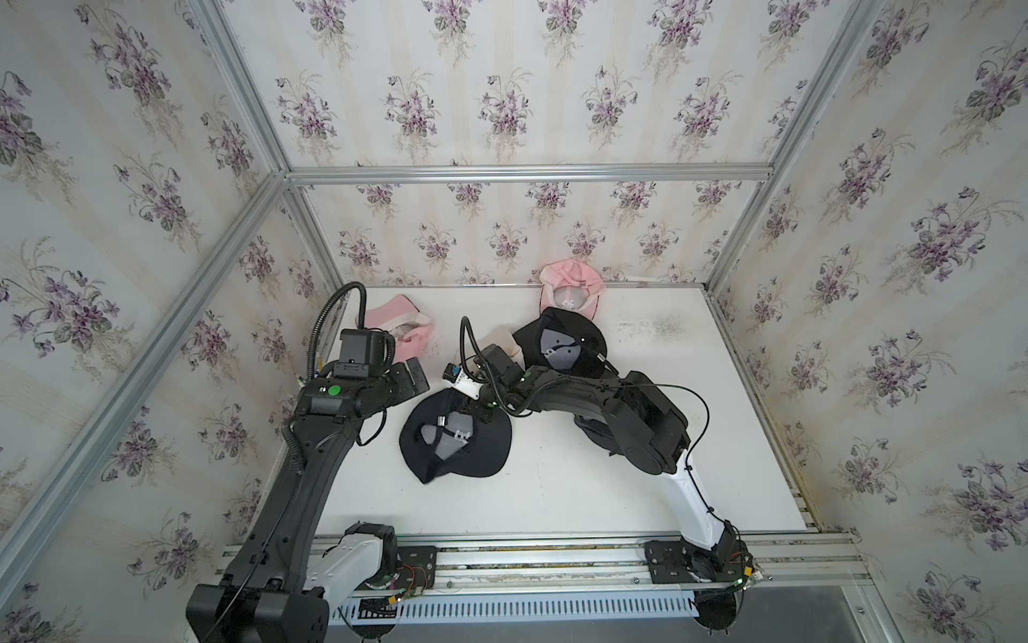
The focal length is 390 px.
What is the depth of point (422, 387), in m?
0.697
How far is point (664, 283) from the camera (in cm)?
128.9
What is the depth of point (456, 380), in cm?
82.9
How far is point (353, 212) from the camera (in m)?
1.078
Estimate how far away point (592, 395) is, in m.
0.605
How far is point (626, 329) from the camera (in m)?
1.139
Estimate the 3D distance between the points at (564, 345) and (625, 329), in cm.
19.9
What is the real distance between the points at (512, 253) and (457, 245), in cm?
16.7
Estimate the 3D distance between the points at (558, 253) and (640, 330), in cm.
34.1
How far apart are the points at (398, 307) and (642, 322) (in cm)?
72.6
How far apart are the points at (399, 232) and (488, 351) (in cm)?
55.4
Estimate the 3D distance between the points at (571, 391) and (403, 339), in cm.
53.5
